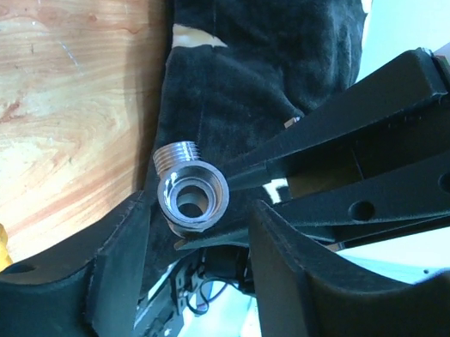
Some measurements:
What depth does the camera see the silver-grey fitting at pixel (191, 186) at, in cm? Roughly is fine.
14 cm.
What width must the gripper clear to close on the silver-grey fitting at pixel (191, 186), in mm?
26 mm.
